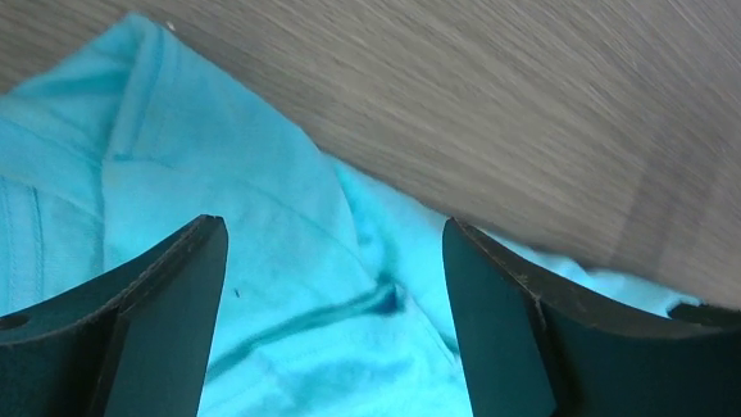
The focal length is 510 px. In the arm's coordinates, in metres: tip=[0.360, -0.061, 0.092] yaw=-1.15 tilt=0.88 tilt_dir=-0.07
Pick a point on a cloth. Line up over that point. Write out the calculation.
Cloth: pixel (336, 375)
Going straight down, the gripper lands at: (271, 201)
Offset right in the picture ≈ 0.033 m
Offset up in the picture ≈ -0.084 m
Picture right, in the arm's axes = (cos(yaw), sin(yaw)) = (cos(-1.15), sin(-1.15)) = (0.408, -0.913)
Picture up, in the arm's axes = (-sin(yaw), cos(yaw)) = (0.913, 0.408)
Move = offset right × picture right + offset up × picture up = 0.033 × (0.408, -0.913) + (-0.084) × (0.913, 0.408) = (-0.063, -0.064) m
Target = tip + move = (0.360, -0.061) + (-0.063, -0.064) = (0.297, -0.125) m
Length of the move = √((-0.063)² + (-0.064)²) = 0.090 m
Lined up already (within 0.02 m)? 0.090 ≥ 0.02, so no
